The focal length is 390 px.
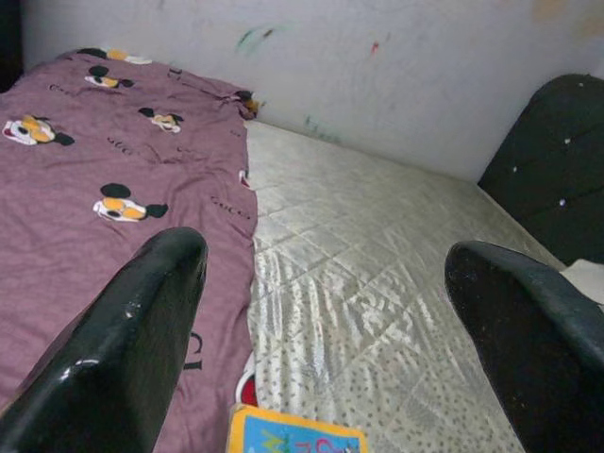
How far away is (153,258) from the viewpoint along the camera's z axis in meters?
0.078

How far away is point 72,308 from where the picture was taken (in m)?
0.491

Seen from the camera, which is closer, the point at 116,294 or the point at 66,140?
the point at 116,294

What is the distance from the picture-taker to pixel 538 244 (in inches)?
53.32

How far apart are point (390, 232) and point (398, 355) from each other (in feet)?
1.423

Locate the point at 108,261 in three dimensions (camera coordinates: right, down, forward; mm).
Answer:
(-299, 53, 576)

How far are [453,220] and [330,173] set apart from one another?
43.8 cm

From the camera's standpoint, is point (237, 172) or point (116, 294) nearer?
point (116, 294)

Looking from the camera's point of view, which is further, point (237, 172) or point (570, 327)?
point (237, 172)

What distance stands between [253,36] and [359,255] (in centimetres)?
85.7

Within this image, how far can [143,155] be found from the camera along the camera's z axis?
87.3cm

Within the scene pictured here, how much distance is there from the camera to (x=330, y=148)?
1443mm

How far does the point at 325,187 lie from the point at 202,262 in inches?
41.26

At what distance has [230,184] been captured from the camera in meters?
0.902

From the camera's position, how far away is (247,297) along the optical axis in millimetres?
613

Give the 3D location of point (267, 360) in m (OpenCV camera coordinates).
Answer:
(-0.057, 0.195, 0.557)

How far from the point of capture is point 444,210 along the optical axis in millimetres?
1318

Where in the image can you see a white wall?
(377, 75)
